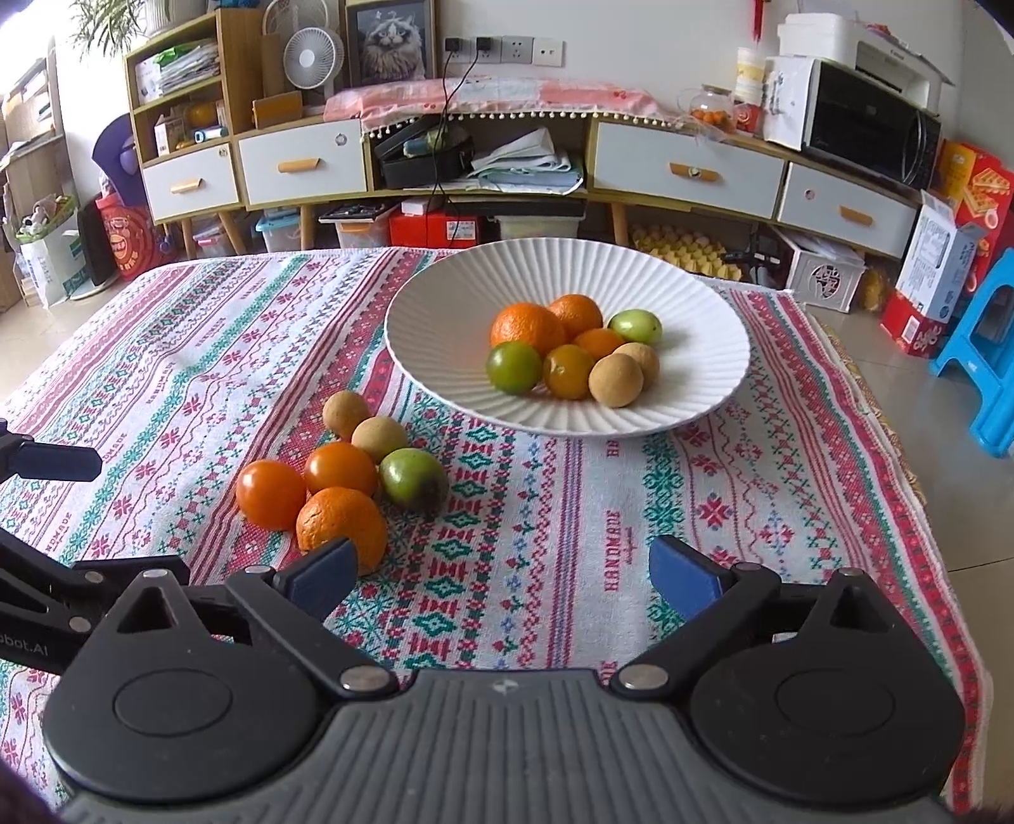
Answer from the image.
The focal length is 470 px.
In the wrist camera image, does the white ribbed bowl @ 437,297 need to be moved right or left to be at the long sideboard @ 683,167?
Right

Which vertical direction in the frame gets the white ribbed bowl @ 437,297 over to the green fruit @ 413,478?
Down

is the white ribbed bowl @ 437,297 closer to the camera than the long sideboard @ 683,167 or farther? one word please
Closer

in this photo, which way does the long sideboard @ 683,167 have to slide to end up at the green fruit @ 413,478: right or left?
Left

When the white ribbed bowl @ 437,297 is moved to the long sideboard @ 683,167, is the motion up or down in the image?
Up

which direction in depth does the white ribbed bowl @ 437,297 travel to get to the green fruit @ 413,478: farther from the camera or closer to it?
Closer

